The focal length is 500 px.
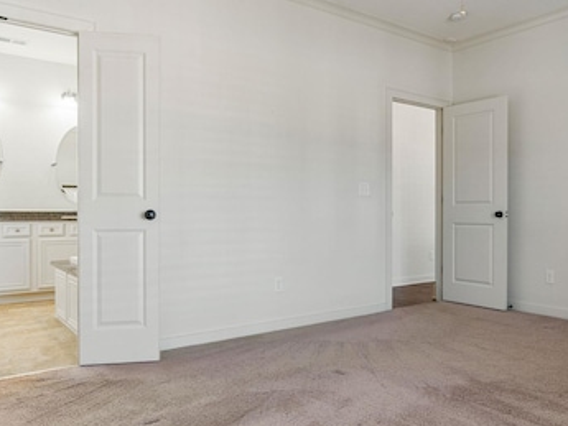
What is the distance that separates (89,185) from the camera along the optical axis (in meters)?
3.40

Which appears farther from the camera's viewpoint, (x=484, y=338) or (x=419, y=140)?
(x=419, y=140)

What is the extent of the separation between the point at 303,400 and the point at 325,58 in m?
2.98

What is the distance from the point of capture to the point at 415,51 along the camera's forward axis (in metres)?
5.00

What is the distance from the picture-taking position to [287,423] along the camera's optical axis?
2.29 metres

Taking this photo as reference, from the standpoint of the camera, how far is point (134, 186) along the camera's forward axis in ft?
11.3

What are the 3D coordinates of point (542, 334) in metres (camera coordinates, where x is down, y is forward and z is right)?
(0.96, 3.66, 2.04)

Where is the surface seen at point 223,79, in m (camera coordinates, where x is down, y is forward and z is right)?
(-1.00, 3.90, -0.43)

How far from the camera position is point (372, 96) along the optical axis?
469 centimetres

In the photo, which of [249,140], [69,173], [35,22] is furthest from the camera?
[69,173]

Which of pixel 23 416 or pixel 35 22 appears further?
pixel 35 22

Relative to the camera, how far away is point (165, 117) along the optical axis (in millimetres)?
3683

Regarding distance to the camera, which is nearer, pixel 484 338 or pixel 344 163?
pixel 484 338

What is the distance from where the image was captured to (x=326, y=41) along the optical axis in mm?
4414

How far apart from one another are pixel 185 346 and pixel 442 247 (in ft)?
9.55

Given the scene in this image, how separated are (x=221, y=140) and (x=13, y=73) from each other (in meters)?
3.78

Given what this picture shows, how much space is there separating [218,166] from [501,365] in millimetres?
2430

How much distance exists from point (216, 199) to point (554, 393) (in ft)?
8.52

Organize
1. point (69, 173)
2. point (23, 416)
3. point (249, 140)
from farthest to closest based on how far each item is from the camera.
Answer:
point (69, 173)
point (249, 140)
point (23, 416)

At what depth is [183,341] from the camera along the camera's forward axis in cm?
371

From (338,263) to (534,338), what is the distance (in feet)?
5.75

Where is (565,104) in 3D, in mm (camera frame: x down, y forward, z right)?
(-995, 4216, 2563)

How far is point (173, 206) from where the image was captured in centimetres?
369
